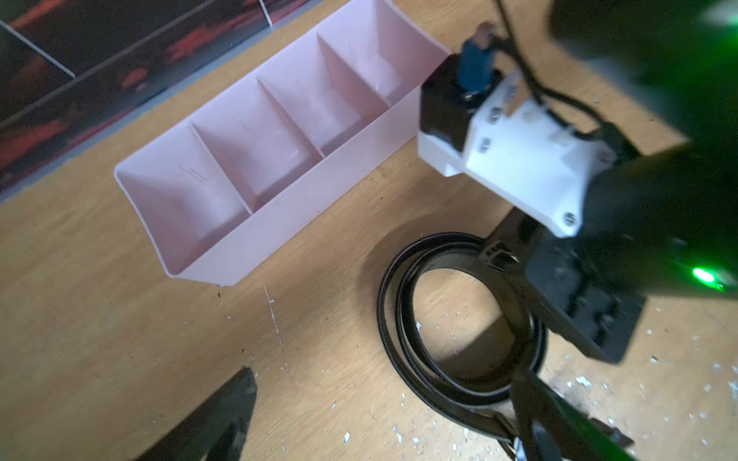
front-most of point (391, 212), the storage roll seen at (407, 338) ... the storage roll seen at (407, 338)
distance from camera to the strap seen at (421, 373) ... 21 cm
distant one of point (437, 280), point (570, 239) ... point (437, 280)
